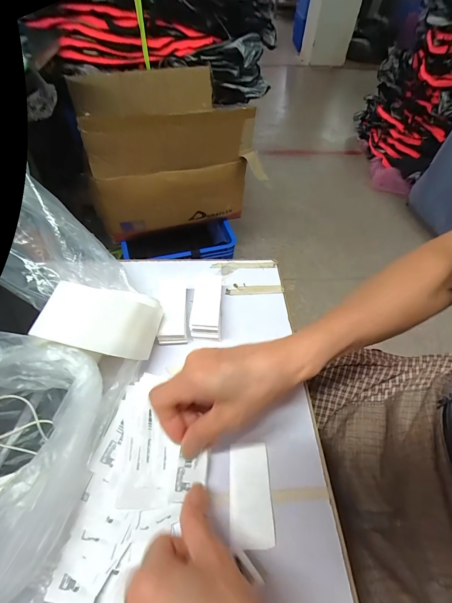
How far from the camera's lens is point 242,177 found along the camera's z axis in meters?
1.06

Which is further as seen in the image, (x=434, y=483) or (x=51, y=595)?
(x=434, y=483)

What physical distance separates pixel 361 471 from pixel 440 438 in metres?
0.09

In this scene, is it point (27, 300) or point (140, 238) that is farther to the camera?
point (140, 238)

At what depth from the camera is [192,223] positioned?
110.2cm

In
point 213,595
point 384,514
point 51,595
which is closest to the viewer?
point 213,595

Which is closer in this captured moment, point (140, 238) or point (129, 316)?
point (129, 316)

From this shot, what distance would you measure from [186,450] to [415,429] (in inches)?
8.78

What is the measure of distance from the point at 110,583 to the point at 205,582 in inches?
3.83

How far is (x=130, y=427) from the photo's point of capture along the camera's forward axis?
253mm

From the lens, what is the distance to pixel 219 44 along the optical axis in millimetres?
1090

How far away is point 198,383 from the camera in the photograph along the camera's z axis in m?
0.22

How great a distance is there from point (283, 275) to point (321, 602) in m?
1.16

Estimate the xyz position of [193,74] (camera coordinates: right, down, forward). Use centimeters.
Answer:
(-11.3, -79.8, 103.5)

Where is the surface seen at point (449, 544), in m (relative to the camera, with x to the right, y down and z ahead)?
(0.176, 0.191, 0.232)

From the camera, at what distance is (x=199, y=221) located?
110.6cm

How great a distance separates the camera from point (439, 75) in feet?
5.68

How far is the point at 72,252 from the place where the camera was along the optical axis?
332mm

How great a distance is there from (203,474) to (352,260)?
201.7cm

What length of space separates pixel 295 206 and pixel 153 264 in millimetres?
1604

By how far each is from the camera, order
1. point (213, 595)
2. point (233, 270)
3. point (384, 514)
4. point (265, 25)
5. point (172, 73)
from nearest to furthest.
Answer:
point (213, 595), point (384, 514), point (233, 270), point (172, 73), point (265, 25)

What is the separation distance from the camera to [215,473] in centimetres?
25.9

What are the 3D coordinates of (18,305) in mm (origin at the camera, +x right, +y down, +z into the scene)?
(-209, 4, 298)
